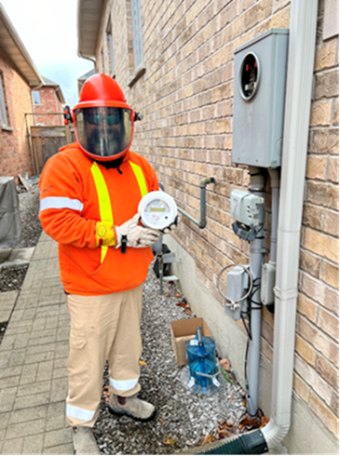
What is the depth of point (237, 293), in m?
2.057
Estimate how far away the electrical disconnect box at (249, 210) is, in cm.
183.9
